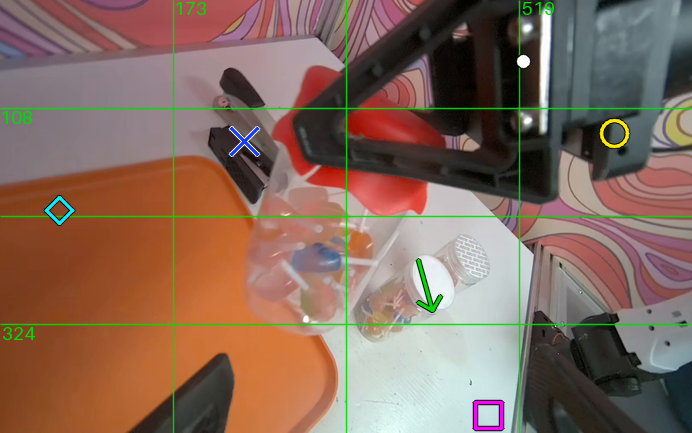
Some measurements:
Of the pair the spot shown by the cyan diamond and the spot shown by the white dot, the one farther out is the spot shown by the cyan diamond.
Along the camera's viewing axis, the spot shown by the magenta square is 14.5 in out.
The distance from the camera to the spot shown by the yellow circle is 3.1 in.
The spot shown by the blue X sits 15.5 in from the camera.
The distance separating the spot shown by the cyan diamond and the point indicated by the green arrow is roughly 14.1 in.
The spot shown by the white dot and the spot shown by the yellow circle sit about 1.4 in from each other.
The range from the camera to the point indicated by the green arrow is 10.8 in.
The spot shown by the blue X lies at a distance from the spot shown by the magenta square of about 18.4 in.
